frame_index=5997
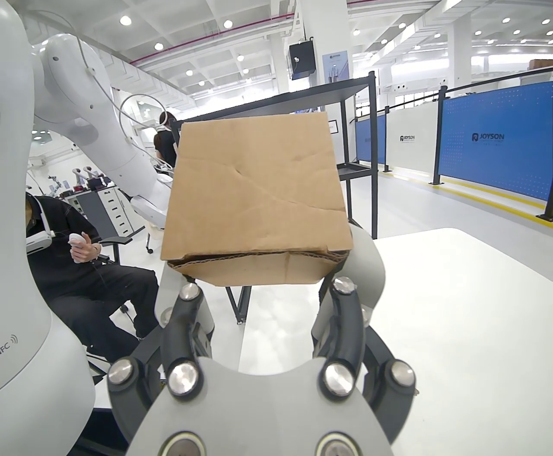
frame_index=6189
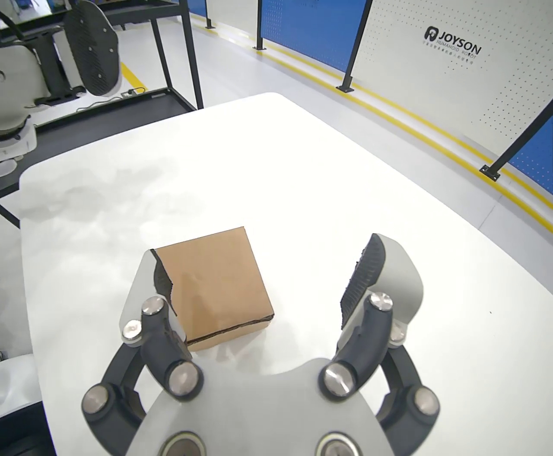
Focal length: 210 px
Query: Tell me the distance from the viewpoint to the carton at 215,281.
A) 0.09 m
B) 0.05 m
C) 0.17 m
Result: C
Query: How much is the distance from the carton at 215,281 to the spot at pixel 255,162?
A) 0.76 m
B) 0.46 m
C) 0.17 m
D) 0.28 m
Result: D
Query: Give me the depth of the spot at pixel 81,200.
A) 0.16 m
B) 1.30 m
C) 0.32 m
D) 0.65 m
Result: C
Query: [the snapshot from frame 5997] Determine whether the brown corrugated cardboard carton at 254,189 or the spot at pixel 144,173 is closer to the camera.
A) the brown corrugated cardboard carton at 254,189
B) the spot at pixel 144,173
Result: A
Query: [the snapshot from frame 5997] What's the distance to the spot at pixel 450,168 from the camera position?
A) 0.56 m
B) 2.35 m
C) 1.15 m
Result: B
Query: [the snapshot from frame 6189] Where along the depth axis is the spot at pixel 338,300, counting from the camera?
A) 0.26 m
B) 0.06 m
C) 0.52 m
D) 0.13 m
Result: A
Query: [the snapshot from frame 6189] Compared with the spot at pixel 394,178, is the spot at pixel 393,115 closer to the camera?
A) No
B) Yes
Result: A
